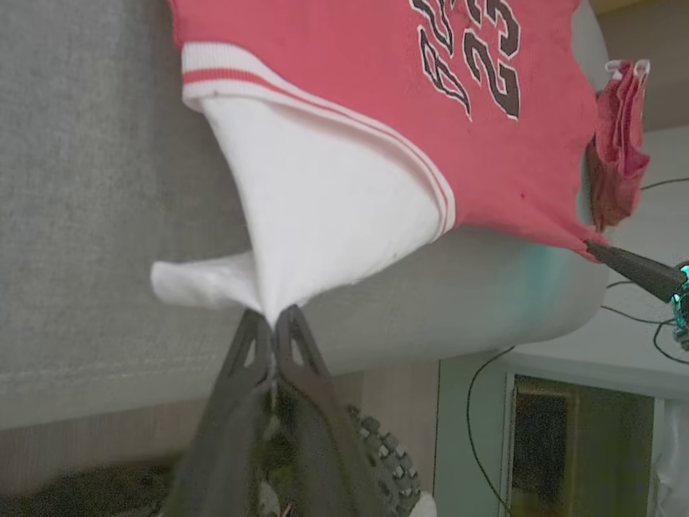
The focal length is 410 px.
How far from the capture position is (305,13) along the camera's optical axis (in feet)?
0.58

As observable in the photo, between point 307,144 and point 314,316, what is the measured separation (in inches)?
3.60

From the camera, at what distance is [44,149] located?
0.11 meters

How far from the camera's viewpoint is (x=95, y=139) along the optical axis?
0.12 metres

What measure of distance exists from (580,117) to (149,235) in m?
0.47

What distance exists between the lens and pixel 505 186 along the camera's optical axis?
0.32 metres

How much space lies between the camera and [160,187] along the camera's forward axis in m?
0.14

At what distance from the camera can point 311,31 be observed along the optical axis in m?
0.18

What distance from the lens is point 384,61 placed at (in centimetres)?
22.4

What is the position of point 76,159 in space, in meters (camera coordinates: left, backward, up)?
(0.084, -0.115, 0.031)

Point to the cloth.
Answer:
(287, 255)

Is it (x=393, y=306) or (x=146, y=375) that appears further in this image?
(x=393, y=306)

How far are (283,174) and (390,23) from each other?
0.15 m

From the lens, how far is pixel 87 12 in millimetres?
109

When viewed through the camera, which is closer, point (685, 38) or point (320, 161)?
point (320, 161)

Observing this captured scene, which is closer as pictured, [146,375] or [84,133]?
[84,133]

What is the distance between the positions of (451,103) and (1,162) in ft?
0.83

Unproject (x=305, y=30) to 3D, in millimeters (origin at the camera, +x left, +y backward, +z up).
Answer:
(17, -175, 100)
